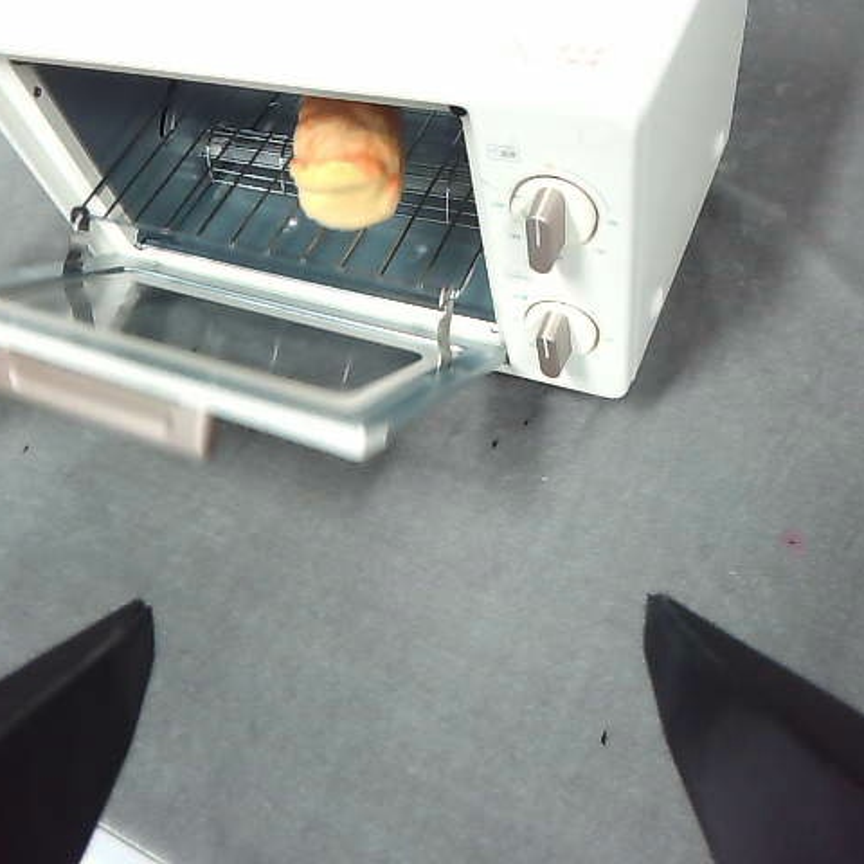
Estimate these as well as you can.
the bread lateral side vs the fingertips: left
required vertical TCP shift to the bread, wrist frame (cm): 4.9 up
